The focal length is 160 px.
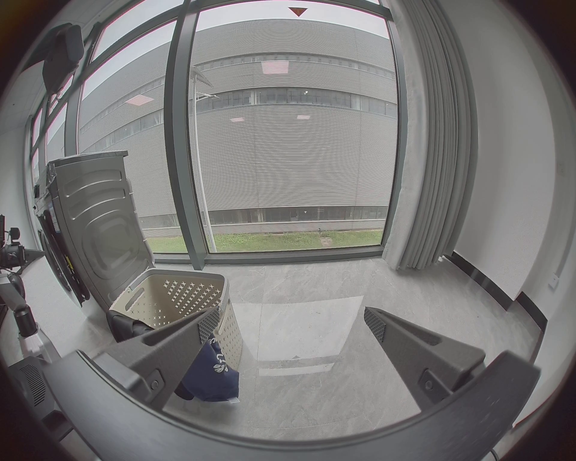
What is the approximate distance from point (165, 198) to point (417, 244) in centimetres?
177.0

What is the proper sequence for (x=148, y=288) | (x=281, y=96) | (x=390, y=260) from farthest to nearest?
1. (x=390, y=260)
2. (x=281, y=96)
3. (x=148, y=288)

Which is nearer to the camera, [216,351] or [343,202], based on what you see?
[216,351]

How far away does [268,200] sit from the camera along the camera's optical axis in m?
1.015

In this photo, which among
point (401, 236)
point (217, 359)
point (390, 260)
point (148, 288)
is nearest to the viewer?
point (217, 359)

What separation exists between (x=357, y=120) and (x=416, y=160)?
0.449 m

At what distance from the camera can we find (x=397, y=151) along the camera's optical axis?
35.70 inches

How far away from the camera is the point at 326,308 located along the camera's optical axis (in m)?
0.740

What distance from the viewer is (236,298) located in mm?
811

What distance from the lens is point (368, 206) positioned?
108.1cm

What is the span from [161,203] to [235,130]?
29.21 inches

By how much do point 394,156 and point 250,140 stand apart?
39.29 inches

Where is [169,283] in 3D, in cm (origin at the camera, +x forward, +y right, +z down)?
(49.8, -46.1, 20.7)

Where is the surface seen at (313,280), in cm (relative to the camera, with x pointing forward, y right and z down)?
(94.7, 16.2, 31.1)

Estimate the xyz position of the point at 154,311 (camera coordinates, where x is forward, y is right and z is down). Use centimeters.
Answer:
(45.9, -53.5, 32.6)

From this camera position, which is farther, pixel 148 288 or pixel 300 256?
pixel 300 256

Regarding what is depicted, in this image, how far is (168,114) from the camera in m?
0.607

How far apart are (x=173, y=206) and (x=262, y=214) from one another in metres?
0.651

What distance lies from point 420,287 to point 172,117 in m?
1.806

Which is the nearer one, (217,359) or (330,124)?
(217,359)

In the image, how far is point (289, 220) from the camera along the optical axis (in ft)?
3.555

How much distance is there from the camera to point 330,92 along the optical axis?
0.750m

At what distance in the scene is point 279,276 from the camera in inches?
39.02
